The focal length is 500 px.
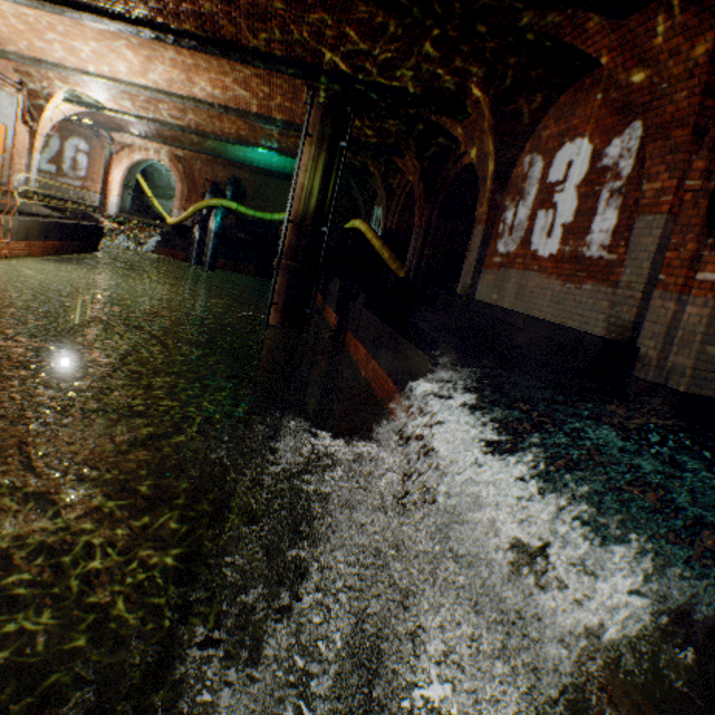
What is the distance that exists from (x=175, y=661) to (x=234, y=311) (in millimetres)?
21720

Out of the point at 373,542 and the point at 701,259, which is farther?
the point at 373,542

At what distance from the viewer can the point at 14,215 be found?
14.5 m

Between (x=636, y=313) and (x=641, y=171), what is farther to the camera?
(x=641, y=171)

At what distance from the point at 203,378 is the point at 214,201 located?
10.1m

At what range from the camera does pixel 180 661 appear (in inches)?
283

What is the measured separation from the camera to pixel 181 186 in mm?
27268

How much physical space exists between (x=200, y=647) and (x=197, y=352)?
18.5 metres

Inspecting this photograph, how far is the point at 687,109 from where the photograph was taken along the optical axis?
18.1 feet

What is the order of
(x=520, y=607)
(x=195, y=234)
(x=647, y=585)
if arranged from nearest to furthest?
(x=647, y=585) < (x=520, y=607) < (x=195, y=234)

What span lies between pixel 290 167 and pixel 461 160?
12.3m

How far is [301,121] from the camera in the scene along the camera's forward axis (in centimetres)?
1386

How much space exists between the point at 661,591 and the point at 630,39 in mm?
6056

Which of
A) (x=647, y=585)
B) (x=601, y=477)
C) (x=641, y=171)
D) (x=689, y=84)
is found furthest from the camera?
(x=641, y=171)

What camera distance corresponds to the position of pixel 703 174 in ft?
18.1

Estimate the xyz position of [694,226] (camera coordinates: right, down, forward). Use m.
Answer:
(3.62, -1.44, 5.57)

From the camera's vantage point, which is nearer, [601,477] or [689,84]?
[601,477]

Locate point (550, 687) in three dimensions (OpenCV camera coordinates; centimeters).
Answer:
(130, 225, 365)

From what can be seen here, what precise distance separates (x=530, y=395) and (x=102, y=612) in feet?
24.5

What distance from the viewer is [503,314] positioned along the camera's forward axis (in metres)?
9.35

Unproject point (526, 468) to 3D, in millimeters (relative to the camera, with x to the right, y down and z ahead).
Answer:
(1480, 962, 4583)

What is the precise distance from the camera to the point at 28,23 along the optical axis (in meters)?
10.9

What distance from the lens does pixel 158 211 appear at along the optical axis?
118 feet
